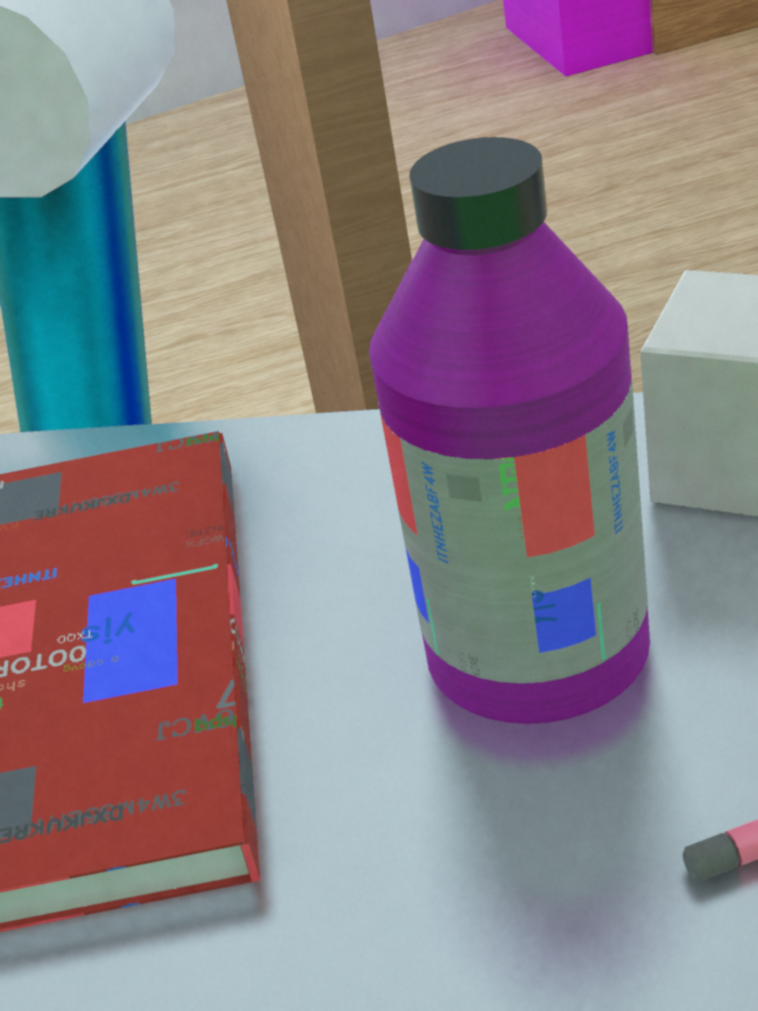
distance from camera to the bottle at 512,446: 358 mm
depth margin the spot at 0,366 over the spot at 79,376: 2184 mm
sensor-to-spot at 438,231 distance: 347 mm
